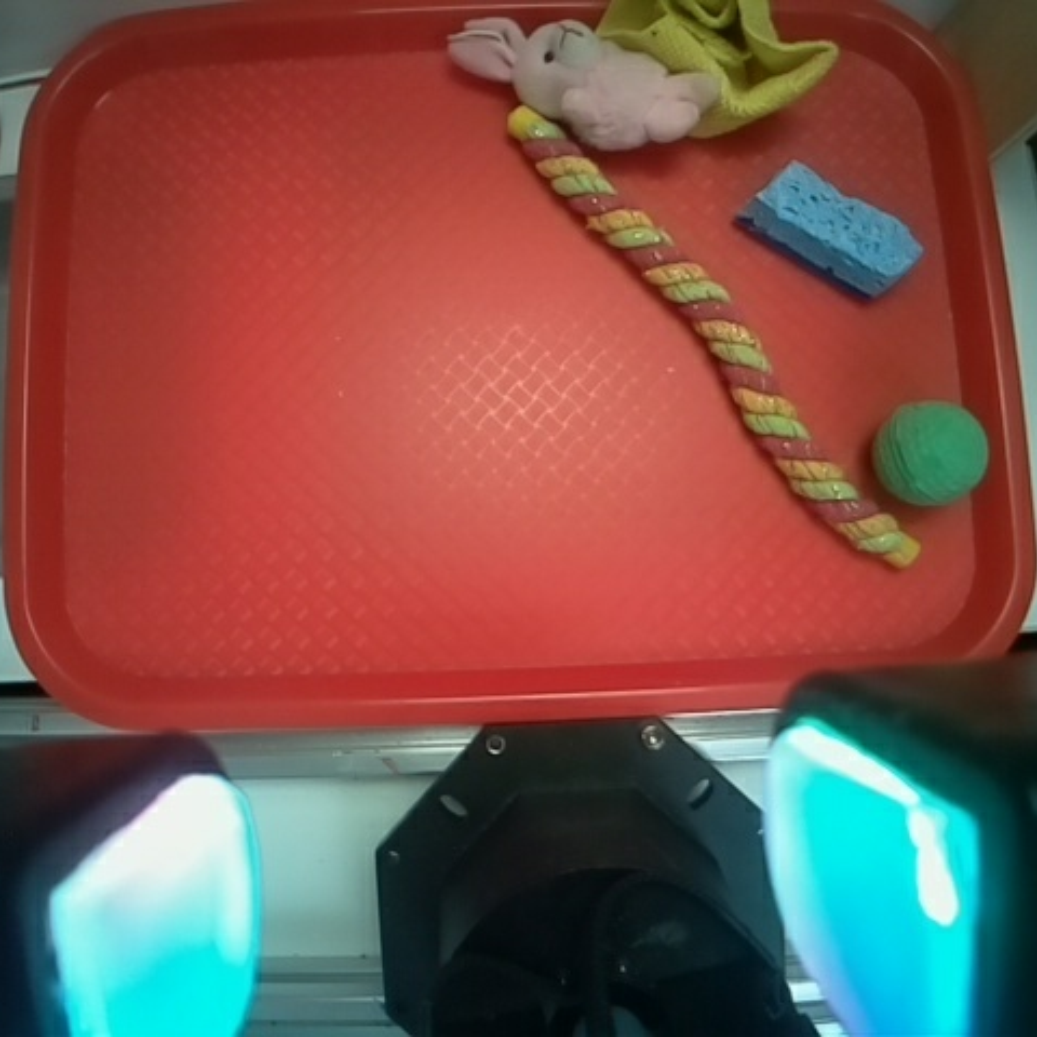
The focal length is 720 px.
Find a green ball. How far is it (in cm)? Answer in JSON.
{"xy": [930, 454], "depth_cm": 26.1}
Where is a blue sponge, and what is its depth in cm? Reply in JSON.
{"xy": [830, 225], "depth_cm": 28.6}
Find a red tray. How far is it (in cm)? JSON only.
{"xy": [297, 433], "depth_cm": 29.0}
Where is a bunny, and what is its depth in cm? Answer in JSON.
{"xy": [588, 83], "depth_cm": 28.2}
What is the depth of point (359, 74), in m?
0.301
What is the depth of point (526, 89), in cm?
29.2
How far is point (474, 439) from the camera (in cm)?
29.1
